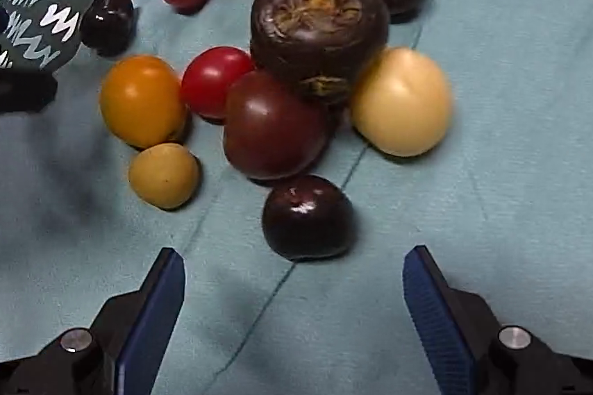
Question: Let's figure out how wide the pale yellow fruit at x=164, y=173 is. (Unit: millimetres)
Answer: 26

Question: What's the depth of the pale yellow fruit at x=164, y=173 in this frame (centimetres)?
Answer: 16

